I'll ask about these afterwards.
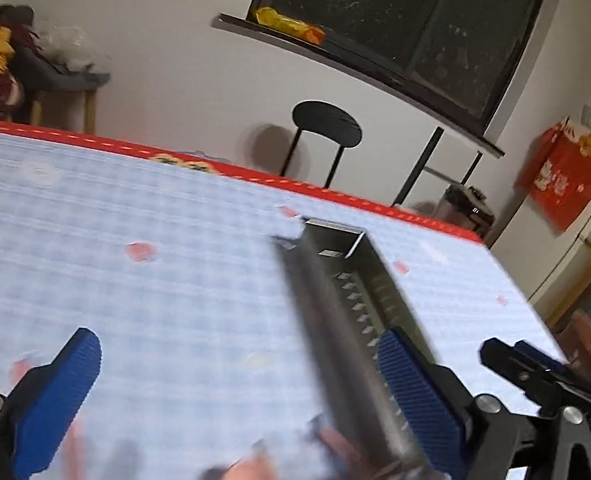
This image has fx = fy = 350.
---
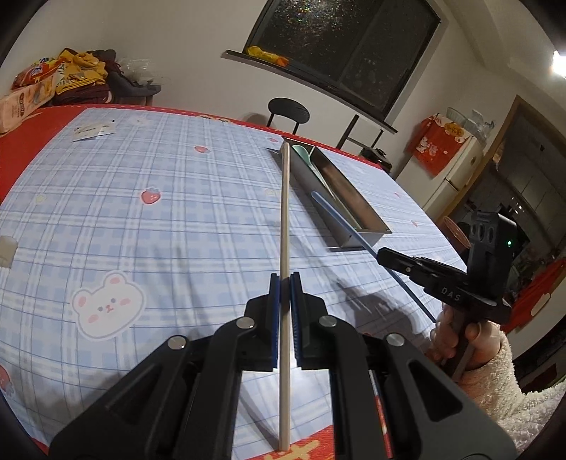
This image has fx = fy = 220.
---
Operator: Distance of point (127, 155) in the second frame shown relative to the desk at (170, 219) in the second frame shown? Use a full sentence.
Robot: The straight-line distance between the desk at (170, 219) in the second frame shown and point (127, 155) in the second frame shown is 15.4cm.
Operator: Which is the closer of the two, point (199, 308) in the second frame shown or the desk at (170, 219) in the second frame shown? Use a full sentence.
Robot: From the camera's viewpoint, the closer of point (199, 308) in the second frame shown and the desk at (170, 219) in the second frame shown is point (199, 308) in the second frame shown.
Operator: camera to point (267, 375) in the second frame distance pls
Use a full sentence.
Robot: By my estimate, point (267, 375) in the second frame is 14.1cm from the camera.
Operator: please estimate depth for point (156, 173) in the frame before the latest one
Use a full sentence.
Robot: From the lens, point (156, 173) in the frame before the latest one is about 41.8cm away.
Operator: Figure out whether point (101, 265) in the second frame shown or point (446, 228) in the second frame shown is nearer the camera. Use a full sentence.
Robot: Point (446, 228) in the second frame shown and point (101, 265) in the second frame shown differ in depth, and the closer of them is point (101, 265) in the second frame shown.
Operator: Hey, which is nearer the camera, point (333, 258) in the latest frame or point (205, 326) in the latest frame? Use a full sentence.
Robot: Of point (333, 258) in the latest frame and point (205, 326) in the latest frame, the camera is closer to point (205, 326) in the latest frame.
